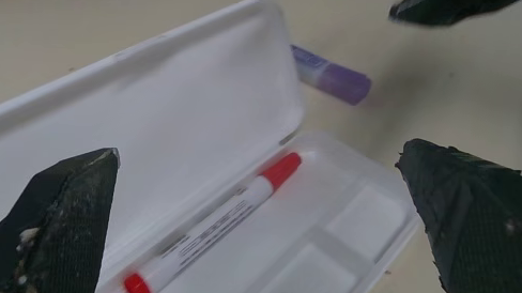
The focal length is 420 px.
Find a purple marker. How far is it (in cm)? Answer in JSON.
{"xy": [347, 85], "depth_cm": 31.8}
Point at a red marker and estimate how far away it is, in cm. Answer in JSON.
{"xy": [158, 272], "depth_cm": 20.2}
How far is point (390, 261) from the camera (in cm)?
22.0
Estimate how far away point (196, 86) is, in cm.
22.4
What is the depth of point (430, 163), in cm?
9.1
